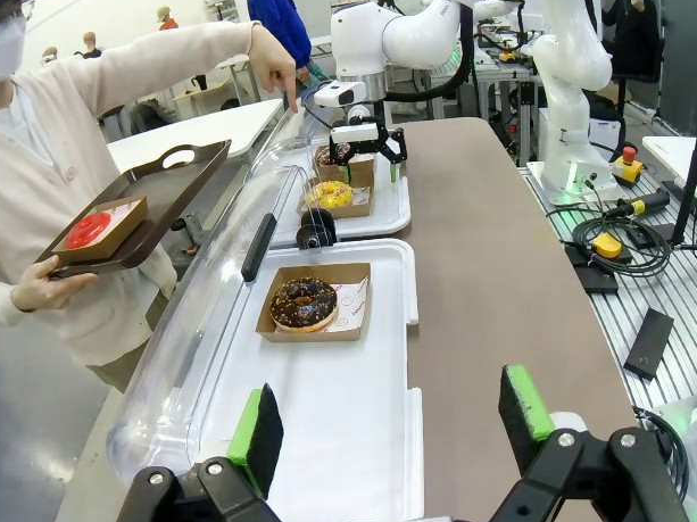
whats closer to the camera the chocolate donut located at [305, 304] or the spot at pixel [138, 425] The spot at pixel [138, 425].
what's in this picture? a robot workspace with boxed donuts on white trays under a clear cover, while a person holding a tray with another donut points toward them.
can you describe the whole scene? boxed donuts sit on white trays at the edge of a brown counter, with a clear curved cover beside them and black and green gripper fingers in the foreground. a person in a light cardigan stands on the left holding a dark tray and pointing. white robot arms, cables and other people are in the background.
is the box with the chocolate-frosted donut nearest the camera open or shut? it's open
